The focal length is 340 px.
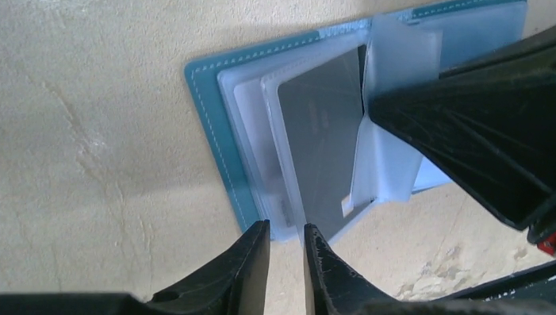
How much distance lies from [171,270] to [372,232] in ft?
0.40

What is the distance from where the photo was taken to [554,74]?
3.72 inches

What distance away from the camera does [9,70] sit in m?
0.13

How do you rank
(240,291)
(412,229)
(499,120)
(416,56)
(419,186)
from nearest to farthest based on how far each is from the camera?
(240,291)
(499,120)
(416,56)
(419,186)
(412,229)

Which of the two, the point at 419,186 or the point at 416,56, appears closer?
the point at 416,56

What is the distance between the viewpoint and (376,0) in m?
0.15

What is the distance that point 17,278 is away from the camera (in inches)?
6.87

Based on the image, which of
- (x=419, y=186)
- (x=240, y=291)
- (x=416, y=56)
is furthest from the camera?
(x=419, y=186)

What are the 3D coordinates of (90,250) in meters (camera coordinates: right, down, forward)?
(-0.094, 0.047, 0.176)

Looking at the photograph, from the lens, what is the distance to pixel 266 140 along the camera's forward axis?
155 millimetres

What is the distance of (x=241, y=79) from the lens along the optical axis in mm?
144

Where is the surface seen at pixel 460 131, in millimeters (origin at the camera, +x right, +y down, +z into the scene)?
(72, -10, 130)

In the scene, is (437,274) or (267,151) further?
(437,274)

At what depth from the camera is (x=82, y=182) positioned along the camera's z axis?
0.519ft

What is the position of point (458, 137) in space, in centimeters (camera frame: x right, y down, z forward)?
(7.3, -0.8, 13.2)

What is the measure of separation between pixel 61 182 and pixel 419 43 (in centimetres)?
16.4

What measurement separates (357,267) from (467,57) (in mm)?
146

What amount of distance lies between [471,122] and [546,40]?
35mm

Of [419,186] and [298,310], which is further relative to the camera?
[298,310]

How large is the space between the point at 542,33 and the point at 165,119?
151mm

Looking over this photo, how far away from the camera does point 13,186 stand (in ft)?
0.50

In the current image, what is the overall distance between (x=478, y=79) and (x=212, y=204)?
0.13 m

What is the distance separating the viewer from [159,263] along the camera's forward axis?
0.19 metres
